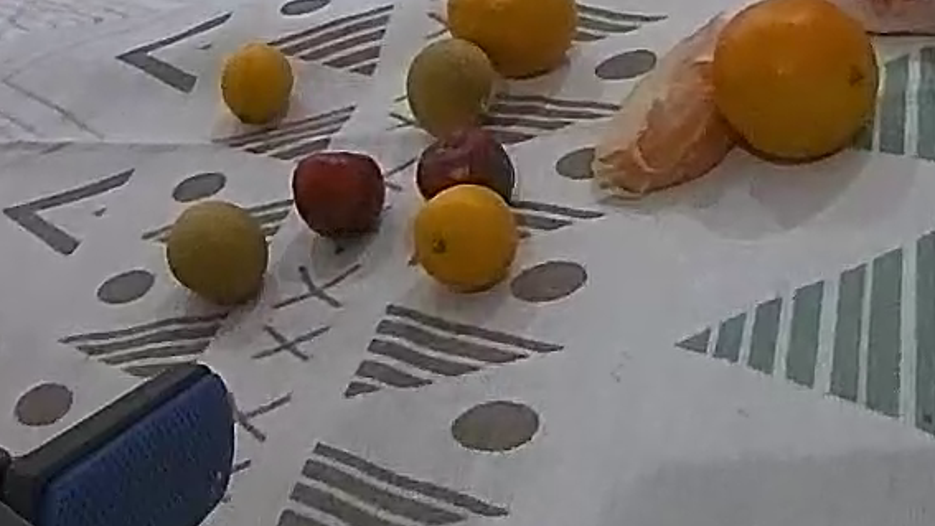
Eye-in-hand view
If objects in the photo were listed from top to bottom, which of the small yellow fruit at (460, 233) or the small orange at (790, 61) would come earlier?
the small orange

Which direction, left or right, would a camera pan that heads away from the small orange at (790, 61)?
left

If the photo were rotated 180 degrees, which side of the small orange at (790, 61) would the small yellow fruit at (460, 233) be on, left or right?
right

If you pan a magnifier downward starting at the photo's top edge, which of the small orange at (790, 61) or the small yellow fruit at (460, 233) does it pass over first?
the small orange

